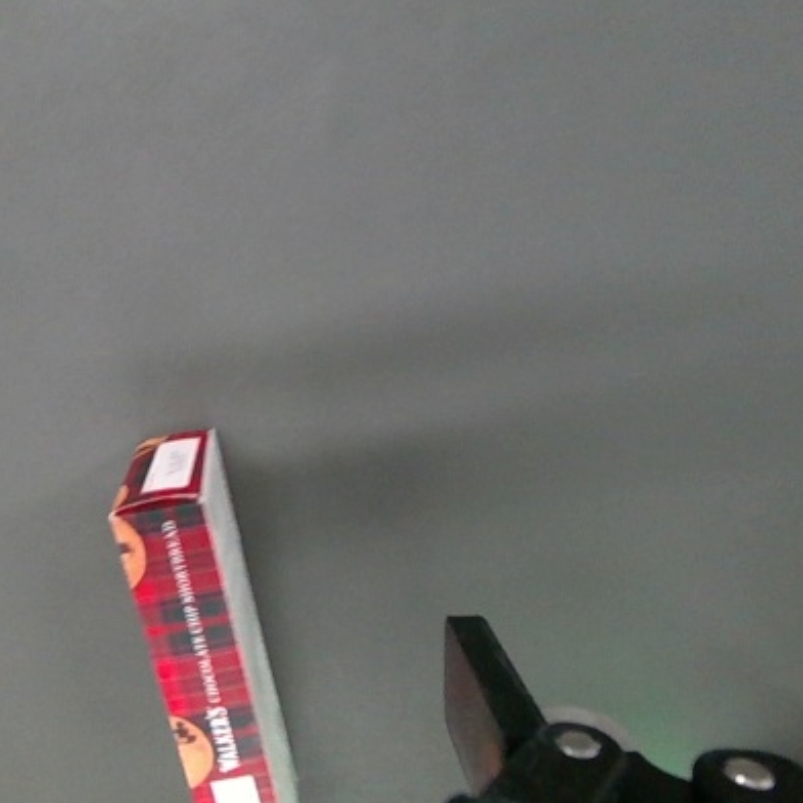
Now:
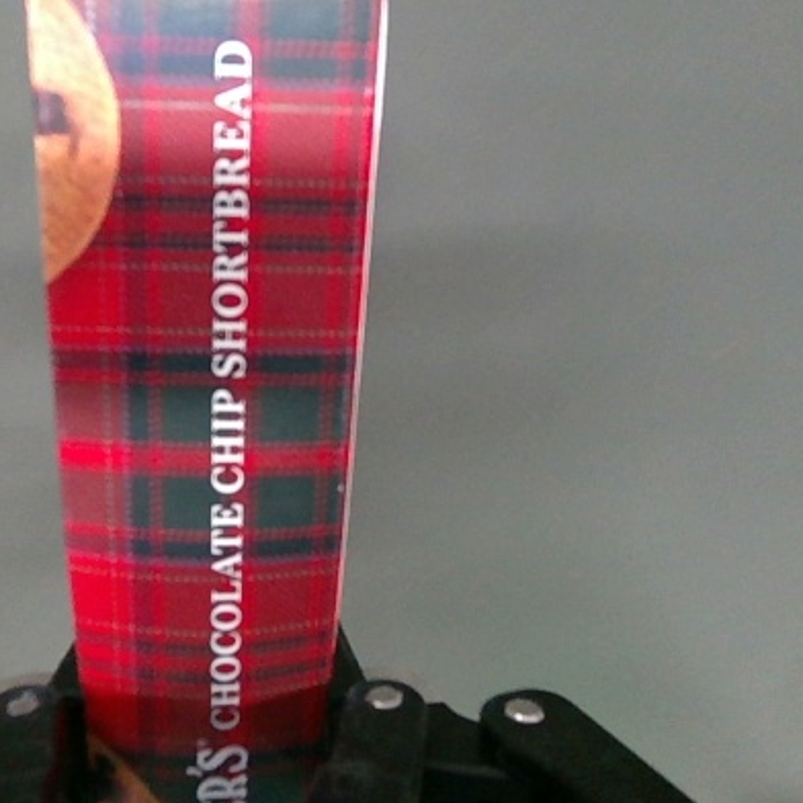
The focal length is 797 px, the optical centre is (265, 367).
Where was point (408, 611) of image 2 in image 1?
[418, 602]
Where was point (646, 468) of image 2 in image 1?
[555, 485]
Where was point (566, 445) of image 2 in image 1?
[497, 477]
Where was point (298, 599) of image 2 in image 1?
moved
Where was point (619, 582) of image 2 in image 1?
[560, 566]
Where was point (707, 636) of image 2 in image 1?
[636, 598]
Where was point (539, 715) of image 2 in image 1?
on the gripper
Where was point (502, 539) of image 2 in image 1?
[471, 545]
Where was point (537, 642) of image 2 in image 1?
[514, 616]
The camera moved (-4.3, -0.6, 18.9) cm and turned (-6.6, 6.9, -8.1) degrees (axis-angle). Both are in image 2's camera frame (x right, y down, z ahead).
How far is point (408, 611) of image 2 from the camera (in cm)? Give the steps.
Same point in image 1: (418, 602)
Lens distortion: small
With the camera's turn undone = (418, 602) rotated by (6.6, -6.9, 8.1) degrees = (291, 514)
Parallax in x = 291 - 408 = -117 px
Pixels from centre = 291 - 265 = 26 px
Depth = (focal length × move right - pixels from centre × move ahead) / parallax = (797 × (-4.3) - 26 × 18.9) / (-117) = (-3427.1 - 491.4) / (-117) = -3918.5 / (-117) = 33.5 cm
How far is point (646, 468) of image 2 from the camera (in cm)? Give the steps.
Same point in image 1: (555, 485)
Lens distortion: small
With the camera's turn undone = (555, 485) rotated by (6.6, -6.9, 8.1) degrees = (436, 421)
Parallax in x = 436 - 646 = -210 px
Pixels from centre = 436 - 265 = 171 px
Depth = (focal length × move right - pixels from centre × move ahead) / parallax = (797 × (-4.3) - 171 × 18.9) / (-210) = (-3427.1 - 3231.9) / (-210) = -6659 / (-210) = 31.7 cm
